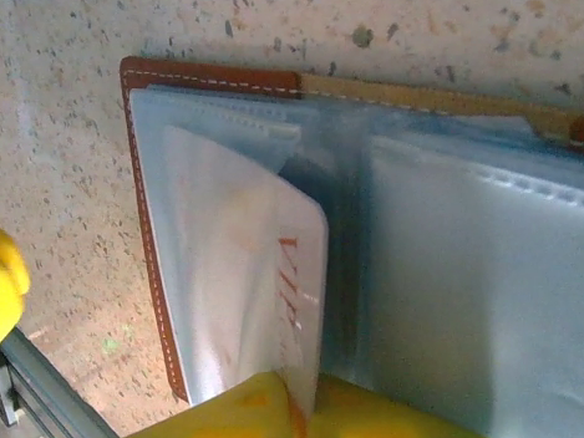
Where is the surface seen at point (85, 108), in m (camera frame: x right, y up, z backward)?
(-0.061, 0.033, -0.144)

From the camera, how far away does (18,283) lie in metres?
0.099

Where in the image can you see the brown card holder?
(148, 238)

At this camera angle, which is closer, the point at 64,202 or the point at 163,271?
the point at 163,271

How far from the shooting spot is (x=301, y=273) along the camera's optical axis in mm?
73

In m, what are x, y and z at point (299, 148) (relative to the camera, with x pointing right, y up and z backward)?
(0.001, 0.012, -0.081)

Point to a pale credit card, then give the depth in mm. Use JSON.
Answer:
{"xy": [235, 251], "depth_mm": 93}

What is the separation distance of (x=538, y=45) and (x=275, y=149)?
0.042 meters

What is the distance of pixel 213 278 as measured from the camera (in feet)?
0.342

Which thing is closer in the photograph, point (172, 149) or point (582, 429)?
point (582, 429)

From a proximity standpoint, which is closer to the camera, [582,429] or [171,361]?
[582,429]

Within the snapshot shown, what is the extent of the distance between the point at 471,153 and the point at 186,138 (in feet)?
0.188

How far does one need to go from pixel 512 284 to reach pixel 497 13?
0.116ft

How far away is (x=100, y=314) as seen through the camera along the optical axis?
0.189 metres

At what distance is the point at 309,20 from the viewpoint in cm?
8.2

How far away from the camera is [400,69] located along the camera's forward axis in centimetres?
7.4

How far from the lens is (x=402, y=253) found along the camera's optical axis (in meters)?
0.073

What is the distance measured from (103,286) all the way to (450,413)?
13.7 centimetres

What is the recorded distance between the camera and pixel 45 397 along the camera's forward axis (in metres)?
0.304
